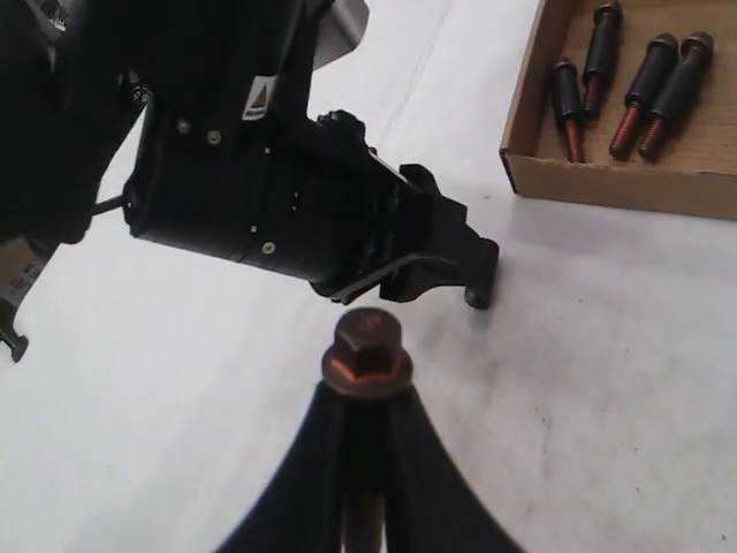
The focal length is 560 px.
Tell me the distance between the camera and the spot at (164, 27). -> around 18.8 centimetres
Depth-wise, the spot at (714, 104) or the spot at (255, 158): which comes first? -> the spot at (255, 158)
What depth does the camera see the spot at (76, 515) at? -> around 41.0 centimetres
